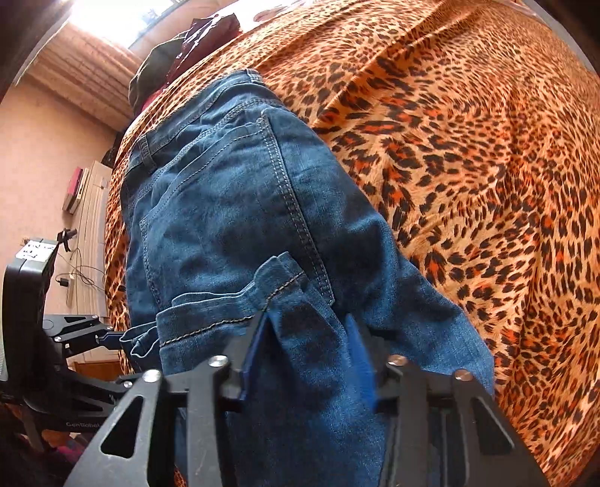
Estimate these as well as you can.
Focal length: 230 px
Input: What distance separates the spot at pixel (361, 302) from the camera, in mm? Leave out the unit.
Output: 117
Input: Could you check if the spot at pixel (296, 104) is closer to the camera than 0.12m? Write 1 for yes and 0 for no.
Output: 0
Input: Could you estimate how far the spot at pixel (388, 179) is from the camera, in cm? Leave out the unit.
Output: 14.6
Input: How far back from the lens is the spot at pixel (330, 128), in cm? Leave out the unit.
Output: 16.4
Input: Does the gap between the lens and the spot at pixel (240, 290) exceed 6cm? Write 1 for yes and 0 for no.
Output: 1
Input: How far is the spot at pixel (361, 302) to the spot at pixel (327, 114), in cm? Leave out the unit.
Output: 15.0
